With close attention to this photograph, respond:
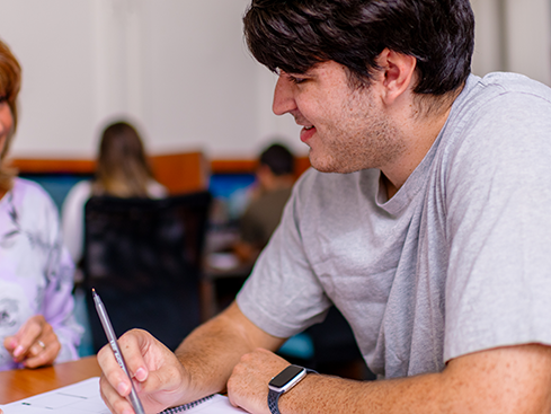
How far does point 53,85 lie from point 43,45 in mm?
247

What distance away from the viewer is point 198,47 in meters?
4.76

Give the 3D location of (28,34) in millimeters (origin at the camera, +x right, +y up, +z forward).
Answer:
(-1514, 1058, 3612)

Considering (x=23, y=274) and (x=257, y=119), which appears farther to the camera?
(x=257, y=119)

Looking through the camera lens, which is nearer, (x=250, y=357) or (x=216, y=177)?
(x=250, y=357)

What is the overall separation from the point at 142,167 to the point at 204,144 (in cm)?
185

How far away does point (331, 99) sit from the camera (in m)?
0.88

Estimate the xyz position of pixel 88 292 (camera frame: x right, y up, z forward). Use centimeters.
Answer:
(-66, -30, 207)

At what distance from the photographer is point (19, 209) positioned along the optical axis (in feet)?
4.59

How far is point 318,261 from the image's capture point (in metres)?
1.06

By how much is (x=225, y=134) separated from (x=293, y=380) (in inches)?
168

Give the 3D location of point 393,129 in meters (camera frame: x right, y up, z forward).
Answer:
(0.18, 0.12, 0.90)

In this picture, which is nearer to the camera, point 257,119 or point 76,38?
point 76,38

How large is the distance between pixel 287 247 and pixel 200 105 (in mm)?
3794

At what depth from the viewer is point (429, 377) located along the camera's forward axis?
669mm

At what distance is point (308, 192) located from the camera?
3.72 ft

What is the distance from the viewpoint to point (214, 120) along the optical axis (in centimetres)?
489

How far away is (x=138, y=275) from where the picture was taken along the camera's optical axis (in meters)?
2.11

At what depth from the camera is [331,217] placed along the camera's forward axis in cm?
106

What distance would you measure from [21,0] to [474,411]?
3719 mm

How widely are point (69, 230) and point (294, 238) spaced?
6.68 ft

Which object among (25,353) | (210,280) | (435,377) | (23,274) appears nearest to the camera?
(435,377)

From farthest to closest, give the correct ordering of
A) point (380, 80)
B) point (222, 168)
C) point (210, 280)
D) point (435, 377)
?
1. point (222, 168)
2. point (210, 280)
3. point (380, 80)
4. point (435, 377)
